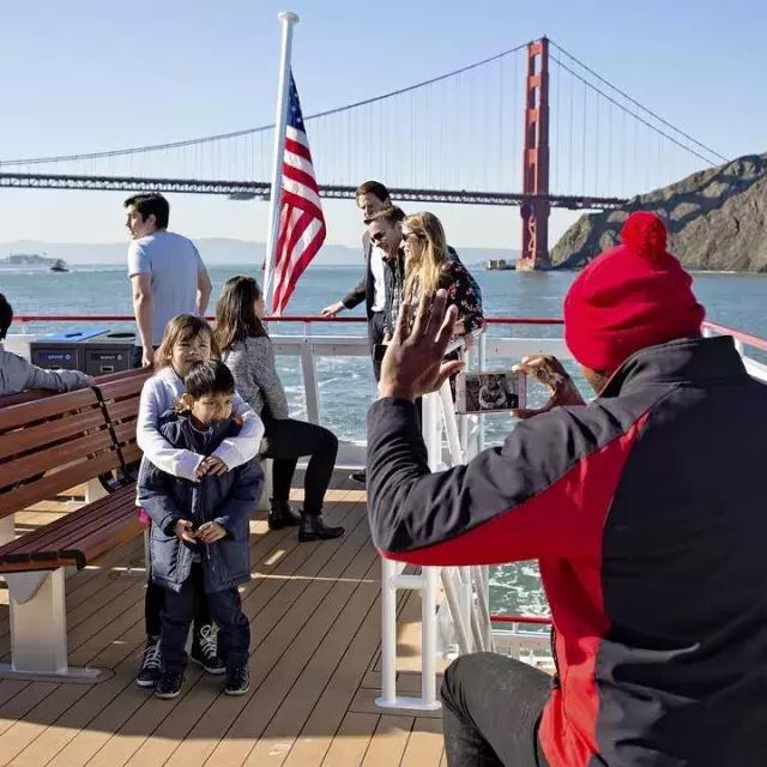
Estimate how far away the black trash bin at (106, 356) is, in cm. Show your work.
Edges: (82, 354), (135, 354)
True size ≈ 25.5 cm
Size in pixels = 135 − 82 = 53 px
Focal length ≈ 1090 px
Depth = focal length × true size / size in pixels = 1090 × 25.5 / 53 = 524.4 cm
